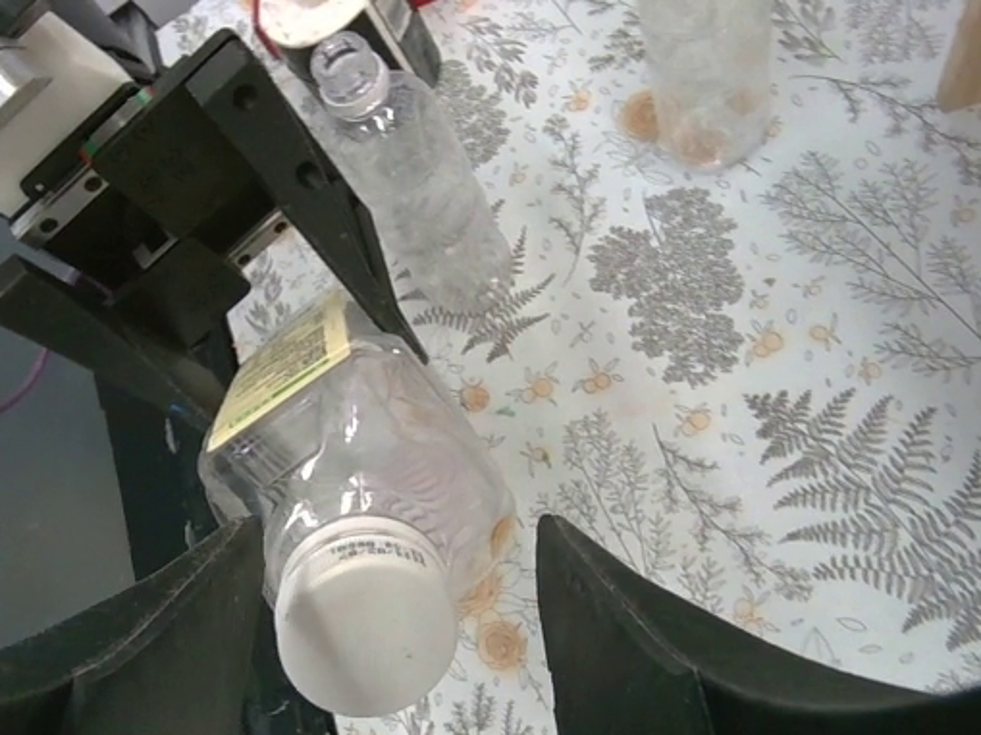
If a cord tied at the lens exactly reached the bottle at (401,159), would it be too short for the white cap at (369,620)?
No.
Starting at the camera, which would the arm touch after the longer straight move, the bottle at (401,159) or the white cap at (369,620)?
The bottle.
